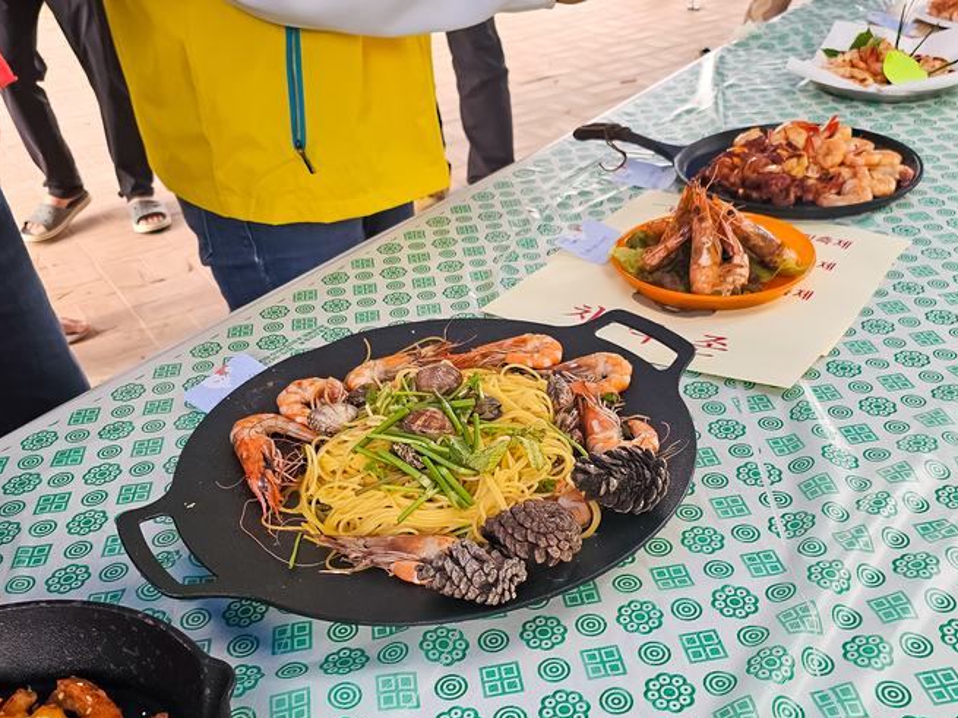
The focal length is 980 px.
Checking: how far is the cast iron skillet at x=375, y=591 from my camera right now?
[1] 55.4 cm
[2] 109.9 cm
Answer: 1
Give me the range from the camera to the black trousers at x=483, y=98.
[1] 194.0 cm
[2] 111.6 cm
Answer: 1
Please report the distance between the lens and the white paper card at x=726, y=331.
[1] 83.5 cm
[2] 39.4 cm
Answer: 1
